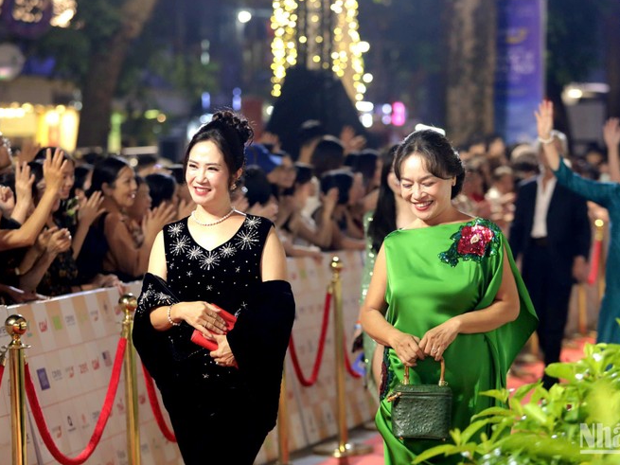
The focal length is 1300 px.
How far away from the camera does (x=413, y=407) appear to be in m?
5.11

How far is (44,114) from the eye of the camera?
3585 cm

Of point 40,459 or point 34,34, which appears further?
point 34,34

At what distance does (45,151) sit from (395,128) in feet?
90.5

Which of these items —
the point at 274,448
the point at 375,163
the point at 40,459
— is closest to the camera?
the point at 40,459

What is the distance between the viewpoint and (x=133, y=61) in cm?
2909

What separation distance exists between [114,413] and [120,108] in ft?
112

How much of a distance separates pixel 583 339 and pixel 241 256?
9.59m

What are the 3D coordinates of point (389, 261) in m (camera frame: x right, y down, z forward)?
(0.33, 0.12, 5.37)

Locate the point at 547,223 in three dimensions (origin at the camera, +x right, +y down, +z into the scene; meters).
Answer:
(1.91, -0.07, 10.48)

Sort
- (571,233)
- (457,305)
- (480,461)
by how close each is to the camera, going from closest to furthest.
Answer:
1. (480,461)
2. (457,305)
3. (571,233)

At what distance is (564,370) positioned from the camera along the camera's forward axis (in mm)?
3340

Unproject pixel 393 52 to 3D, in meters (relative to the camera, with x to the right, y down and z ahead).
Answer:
(2.43, -5.25, 38.05)

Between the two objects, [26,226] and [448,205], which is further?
[26,226]

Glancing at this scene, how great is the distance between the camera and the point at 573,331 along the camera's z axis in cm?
1461

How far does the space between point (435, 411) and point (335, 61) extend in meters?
12.5

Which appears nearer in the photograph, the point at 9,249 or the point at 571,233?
the point at 9,249

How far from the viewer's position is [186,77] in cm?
3167

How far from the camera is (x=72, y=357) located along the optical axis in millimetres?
6856

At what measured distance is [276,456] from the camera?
877 centimetres

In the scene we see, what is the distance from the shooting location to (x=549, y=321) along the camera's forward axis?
33.8 ft

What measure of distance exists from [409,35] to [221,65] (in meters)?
14.2

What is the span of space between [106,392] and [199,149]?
2269 millimetres
